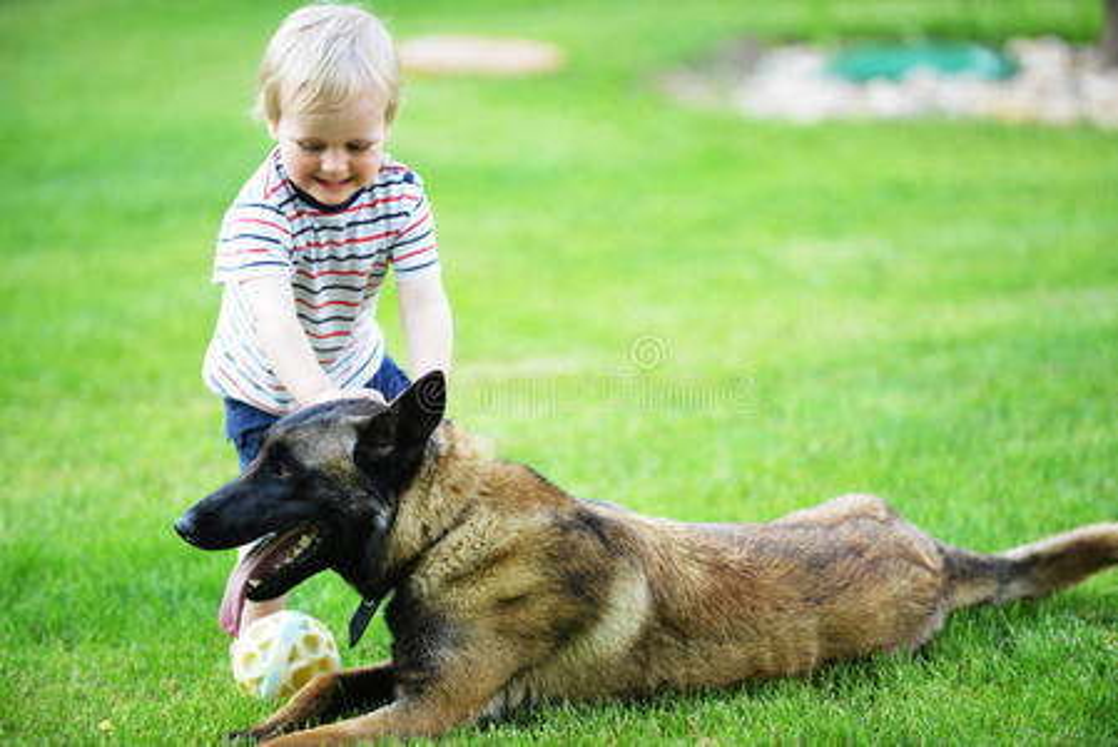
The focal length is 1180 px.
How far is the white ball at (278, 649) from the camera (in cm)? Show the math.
Edge pixels: (235, 683), (330, 630)
Actual size ≈ 36.1 cm
Size in the image = √((330 − 235)² + (683 − 630)²) = 109 px
Distance from the camera = focal length × actual size / size in the image = 1180 × 36.1 / 109 = 390.8 cm
